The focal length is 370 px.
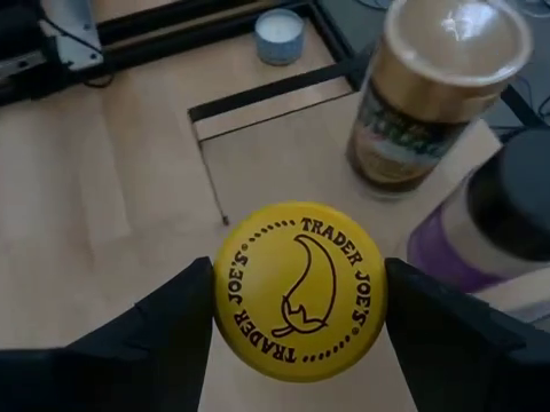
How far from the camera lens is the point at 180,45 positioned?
1.575 feet

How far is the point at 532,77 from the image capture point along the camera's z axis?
55.42 inches

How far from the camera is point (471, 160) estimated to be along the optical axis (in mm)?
249

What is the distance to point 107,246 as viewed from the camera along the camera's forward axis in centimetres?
38.2

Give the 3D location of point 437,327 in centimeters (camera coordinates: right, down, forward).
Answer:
(3.2, 2.4, 7.5)

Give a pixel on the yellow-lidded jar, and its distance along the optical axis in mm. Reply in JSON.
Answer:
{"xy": [298, 288], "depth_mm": 89}

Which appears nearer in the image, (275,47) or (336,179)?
(336,179)

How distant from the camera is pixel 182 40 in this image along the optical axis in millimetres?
478

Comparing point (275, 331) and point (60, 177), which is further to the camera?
point (60, 177)

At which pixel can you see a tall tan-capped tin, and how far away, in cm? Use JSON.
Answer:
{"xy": [433, 98], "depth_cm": 14.8}

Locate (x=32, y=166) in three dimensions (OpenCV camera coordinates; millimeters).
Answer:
(-282, -46, 422)

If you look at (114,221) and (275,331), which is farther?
(114,221)

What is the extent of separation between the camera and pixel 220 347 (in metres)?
0.342

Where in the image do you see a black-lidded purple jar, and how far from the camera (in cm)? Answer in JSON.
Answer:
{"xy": [535, 206], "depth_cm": 11.9}

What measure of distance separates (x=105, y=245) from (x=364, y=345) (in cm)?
35.5

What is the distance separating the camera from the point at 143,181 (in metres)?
0.412

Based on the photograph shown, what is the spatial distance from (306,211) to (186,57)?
0.454 m

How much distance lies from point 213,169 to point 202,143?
25 millimetres

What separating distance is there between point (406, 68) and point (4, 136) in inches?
18.92

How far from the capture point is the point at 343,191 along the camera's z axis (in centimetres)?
24.0
